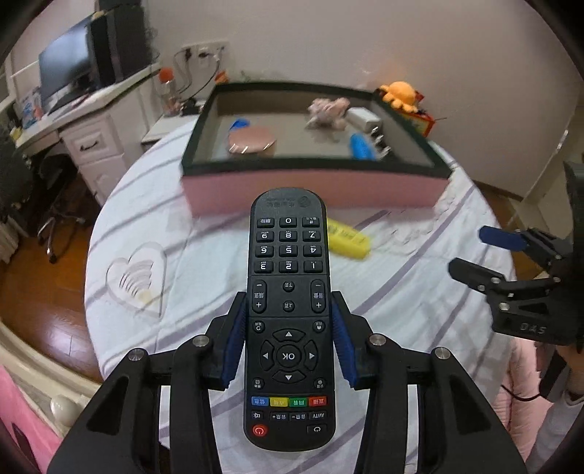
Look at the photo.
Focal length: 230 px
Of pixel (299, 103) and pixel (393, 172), pixel (393, 172) is higher.
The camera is 16 cm above the table.
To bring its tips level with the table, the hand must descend 3 cm.
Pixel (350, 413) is 0 cm above the table.
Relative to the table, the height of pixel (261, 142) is 5 cm.
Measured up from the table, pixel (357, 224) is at 0 cm.
